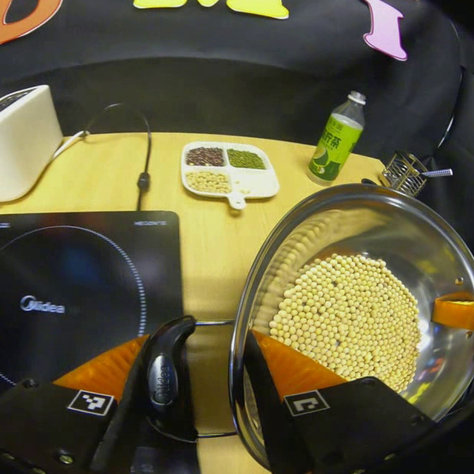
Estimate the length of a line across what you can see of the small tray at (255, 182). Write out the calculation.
Physical span ~ 15.3 cm
Edge pixels: (181, 172), (276, 178)
Span in the image = sqrt((276 - 181)**2 + (178 - 172)**2) = 95 px
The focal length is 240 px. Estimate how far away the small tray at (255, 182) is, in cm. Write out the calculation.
Distance from the camera = focal length * physical span / span in the image = 240 * 15.3 / 95 = 38.7 cm
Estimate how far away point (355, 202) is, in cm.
16.4
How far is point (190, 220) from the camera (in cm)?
32.4
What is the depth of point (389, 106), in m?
0.48
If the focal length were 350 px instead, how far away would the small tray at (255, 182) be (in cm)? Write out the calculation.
Distance from the camera = focal length * physical span / span in the image = 350 * 15.3 / 95 = 56.4 cm
